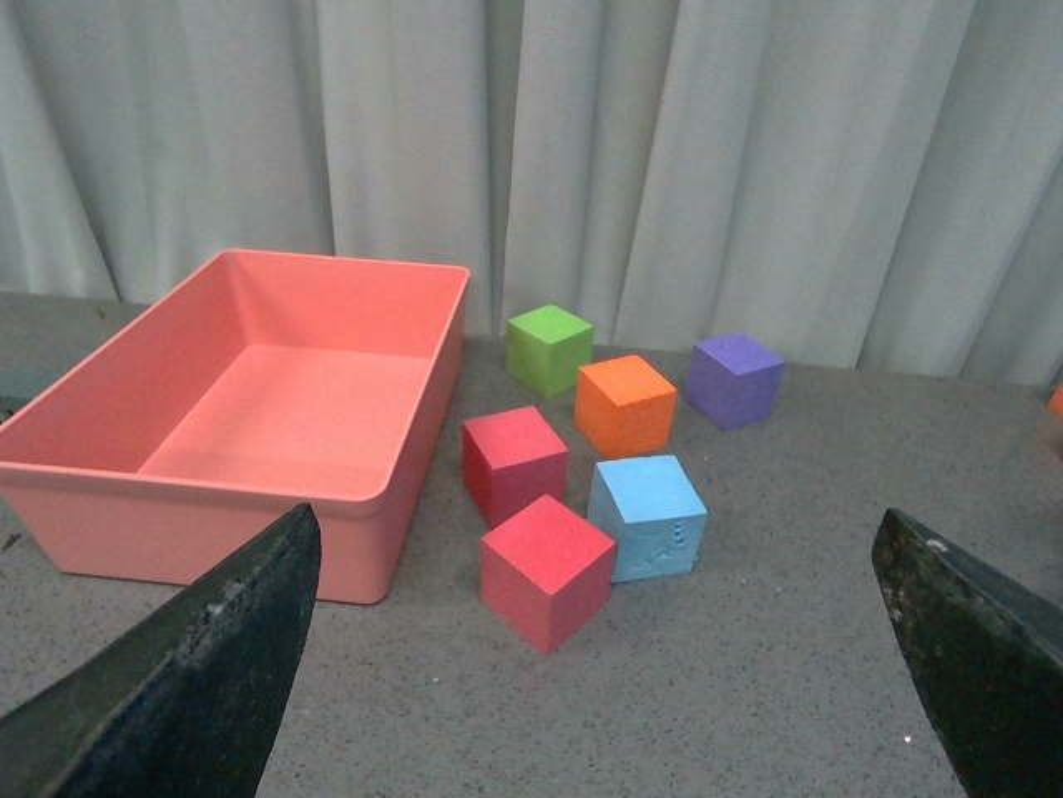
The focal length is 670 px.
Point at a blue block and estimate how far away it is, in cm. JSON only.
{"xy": [648, 507], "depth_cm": 42.9}
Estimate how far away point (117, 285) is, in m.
0.779
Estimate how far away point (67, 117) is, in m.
0.674
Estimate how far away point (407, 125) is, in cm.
62.3
